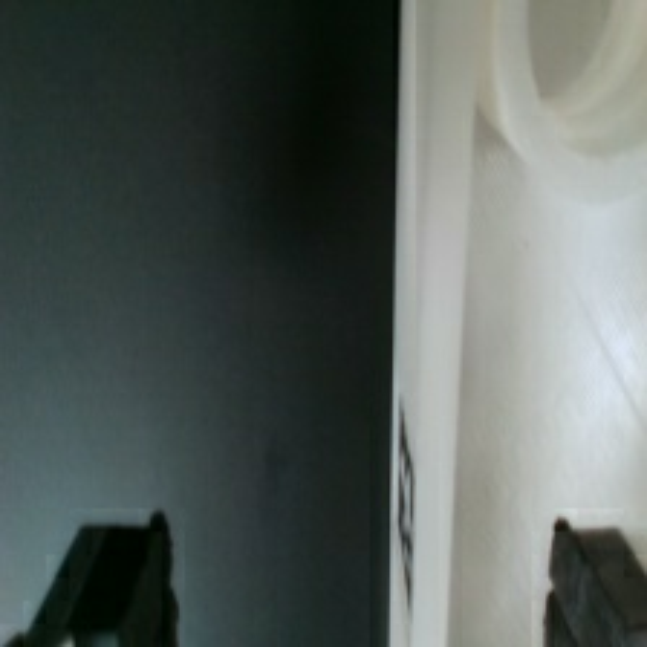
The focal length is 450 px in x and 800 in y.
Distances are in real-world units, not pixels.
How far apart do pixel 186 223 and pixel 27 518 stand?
6.3 centimetres

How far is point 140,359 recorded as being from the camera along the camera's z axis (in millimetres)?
107

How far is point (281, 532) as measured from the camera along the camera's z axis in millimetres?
117

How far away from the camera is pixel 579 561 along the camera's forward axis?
2.93 inches

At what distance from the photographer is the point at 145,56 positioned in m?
0.092

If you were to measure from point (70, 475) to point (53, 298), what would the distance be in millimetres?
26

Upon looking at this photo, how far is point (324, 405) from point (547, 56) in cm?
6.3

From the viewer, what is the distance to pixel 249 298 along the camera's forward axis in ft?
0.340

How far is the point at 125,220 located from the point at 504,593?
0.105m

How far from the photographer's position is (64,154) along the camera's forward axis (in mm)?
97

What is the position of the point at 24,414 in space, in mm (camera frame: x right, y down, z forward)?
(-73, 13, 110)

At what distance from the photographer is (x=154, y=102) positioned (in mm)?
94

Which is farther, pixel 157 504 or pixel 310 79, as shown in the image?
pixel 157 504

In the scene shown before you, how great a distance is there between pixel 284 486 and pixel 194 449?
2.3 cm

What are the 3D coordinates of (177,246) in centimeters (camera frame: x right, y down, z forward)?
(-3.3, -0.9, 10.1)

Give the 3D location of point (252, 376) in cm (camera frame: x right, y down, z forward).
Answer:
(-1.8, 0.8, 10.8)

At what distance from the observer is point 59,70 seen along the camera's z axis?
0.093m

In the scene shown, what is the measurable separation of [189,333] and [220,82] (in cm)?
3.3

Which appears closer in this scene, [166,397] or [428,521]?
[428,521]

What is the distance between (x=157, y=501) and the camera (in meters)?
0.115
